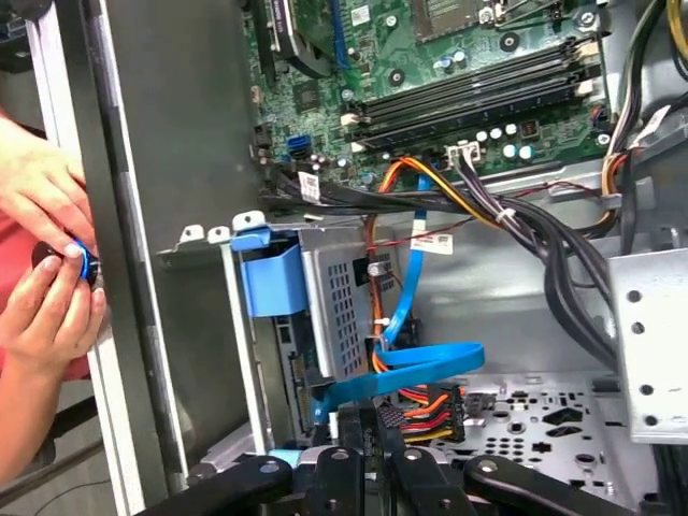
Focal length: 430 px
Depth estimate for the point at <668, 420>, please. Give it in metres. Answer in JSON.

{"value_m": 0.13}

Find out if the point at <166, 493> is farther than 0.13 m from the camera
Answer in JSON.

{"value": true}

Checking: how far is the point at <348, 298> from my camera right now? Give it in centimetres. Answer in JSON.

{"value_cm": 23}

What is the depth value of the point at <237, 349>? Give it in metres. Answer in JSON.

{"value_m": 0.29}

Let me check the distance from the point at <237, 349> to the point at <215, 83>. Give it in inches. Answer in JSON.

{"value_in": 7}

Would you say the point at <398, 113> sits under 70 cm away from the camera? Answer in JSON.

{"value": true}

